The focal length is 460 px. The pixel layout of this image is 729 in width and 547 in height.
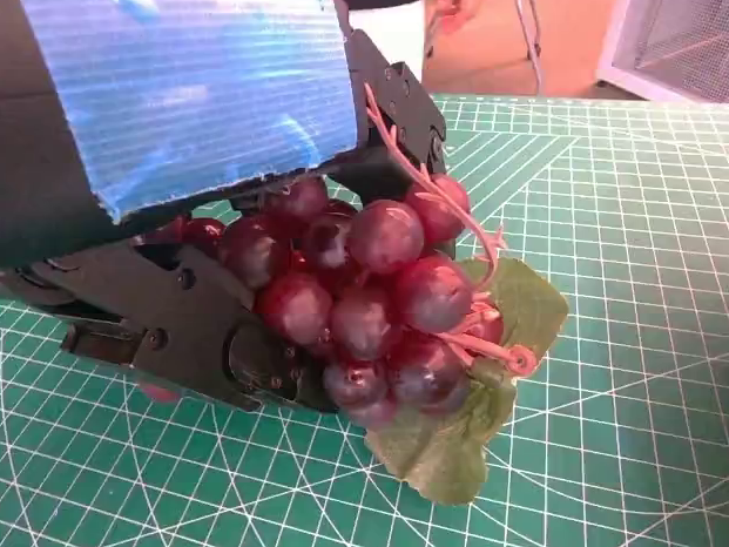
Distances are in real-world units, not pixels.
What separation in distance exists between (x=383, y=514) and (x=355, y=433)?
0.02 m

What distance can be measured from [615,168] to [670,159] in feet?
0.09

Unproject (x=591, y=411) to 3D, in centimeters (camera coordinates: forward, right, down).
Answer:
(13.4, 6.7, 4.1)

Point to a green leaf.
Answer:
(480, 429)

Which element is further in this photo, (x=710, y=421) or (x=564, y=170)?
(x=564, y=170)

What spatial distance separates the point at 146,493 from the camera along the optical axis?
0.13 m

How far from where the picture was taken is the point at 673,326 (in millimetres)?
153

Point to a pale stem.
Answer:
(439, 200)

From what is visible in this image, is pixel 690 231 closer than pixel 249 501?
No

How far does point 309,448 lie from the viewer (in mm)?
133

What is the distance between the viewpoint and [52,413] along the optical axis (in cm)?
14.8

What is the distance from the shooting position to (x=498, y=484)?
12.2cm

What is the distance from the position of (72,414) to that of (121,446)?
0.02m

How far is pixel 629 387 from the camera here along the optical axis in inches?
5.46

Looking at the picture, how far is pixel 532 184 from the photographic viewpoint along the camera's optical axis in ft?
0.70

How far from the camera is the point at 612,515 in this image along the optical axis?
115 mm

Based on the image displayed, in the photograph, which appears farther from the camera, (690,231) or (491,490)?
(690,231)

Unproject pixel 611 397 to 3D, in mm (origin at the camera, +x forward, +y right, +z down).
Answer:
(137, 74, 37)

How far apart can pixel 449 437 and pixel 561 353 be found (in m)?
0.06
